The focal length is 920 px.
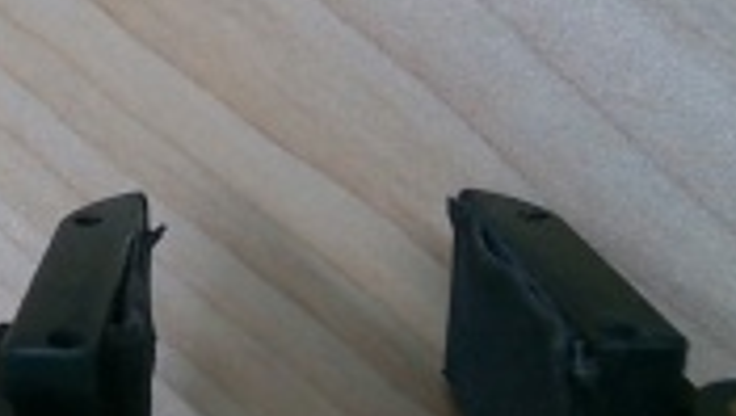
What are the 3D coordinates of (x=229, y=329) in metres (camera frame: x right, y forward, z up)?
(-0.018, 0.117, -0.016)

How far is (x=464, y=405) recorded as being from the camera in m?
0.112

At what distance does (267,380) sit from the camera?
0.381 feet

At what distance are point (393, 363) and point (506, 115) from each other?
0.035 meters

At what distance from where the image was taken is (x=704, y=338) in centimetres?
11.7

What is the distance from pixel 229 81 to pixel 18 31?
3.2cm

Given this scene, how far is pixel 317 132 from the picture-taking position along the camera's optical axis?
12.2cm

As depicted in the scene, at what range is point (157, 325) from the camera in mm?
117

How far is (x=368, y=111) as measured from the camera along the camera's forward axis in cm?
12.2

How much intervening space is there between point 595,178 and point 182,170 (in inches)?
2.08

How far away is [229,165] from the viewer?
4.77 inches

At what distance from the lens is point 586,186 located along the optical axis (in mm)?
120

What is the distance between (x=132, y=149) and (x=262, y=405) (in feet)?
0.126

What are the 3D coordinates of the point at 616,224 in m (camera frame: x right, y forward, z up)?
(0.030, 0.119, -0.002)

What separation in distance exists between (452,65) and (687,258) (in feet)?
0.123

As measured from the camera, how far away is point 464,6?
4.88 inches

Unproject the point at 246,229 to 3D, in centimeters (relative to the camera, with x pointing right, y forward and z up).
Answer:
(-1.6, 12.0, -0.3)

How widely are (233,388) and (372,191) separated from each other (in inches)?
1.22
